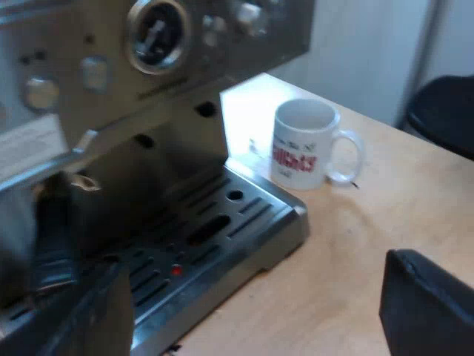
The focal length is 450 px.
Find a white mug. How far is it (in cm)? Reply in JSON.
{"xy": [304, 144], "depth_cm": 53.1}
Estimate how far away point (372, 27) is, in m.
1.351
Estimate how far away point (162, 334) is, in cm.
37.6
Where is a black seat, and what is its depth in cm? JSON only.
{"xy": [444, 111], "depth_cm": 110.9}
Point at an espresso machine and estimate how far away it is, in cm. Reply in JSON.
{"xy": [148, 44], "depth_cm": 25.8}
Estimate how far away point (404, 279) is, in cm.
10.5
